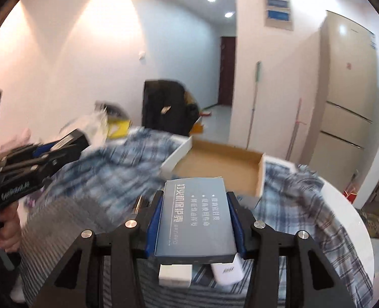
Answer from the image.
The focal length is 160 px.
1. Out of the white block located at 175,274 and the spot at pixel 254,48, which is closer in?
white block located at 175,274
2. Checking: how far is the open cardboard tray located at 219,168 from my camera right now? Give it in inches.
16.7
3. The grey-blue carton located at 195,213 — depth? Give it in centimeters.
9.2
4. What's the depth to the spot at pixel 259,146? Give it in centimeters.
169.3
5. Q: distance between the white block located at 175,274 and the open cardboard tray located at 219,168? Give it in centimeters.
30.9
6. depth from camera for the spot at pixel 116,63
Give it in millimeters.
1493
